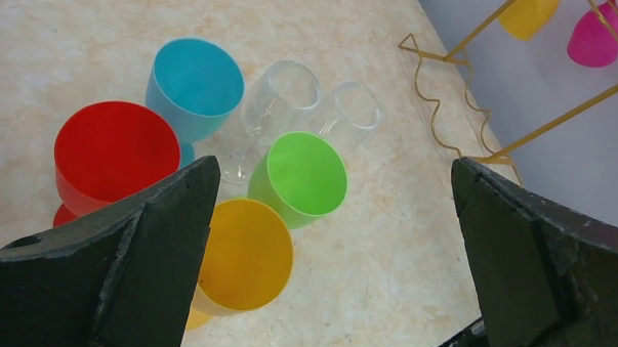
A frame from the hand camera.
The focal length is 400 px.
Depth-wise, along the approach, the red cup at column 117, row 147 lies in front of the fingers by 11 centimeters.
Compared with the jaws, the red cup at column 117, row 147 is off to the left.
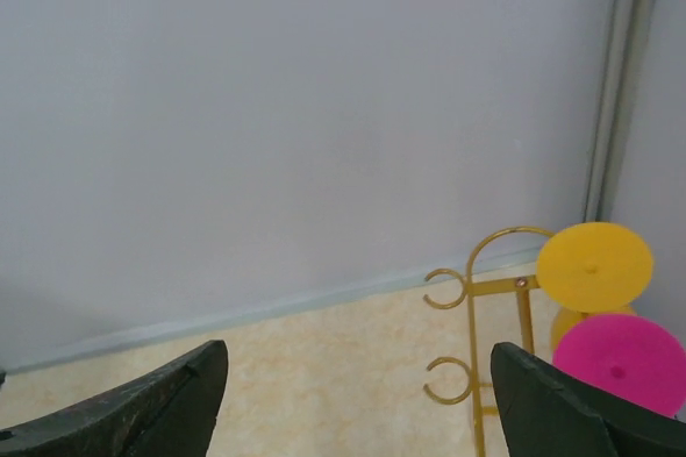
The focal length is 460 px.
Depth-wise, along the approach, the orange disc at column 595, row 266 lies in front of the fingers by 13 centimeters.
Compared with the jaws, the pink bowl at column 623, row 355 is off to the right.
